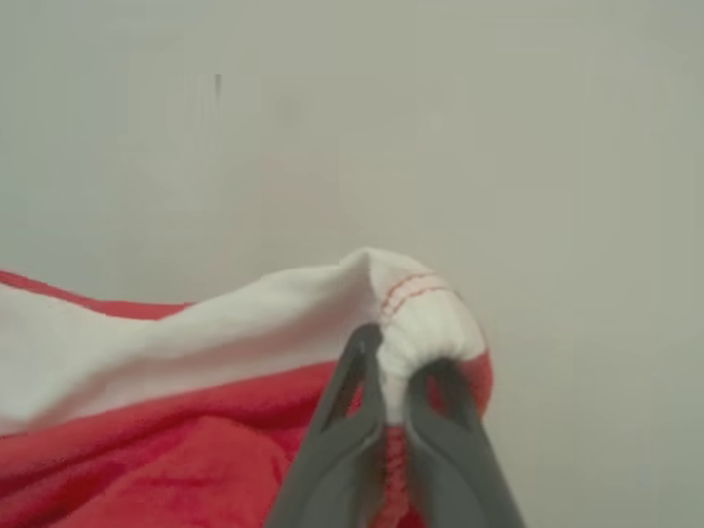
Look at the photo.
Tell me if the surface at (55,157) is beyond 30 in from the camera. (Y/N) N.
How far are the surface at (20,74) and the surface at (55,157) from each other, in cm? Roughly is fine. 5 cm.
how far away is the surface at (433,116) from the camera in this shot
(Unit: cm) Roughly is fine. 29 cm.
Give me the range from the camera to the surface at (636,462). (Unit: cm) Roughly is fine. 30 cm.
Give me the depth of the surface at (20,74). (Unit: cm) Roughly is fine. 37 cm.
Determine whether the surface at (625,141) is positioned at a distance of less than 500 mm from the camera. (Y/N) Y.
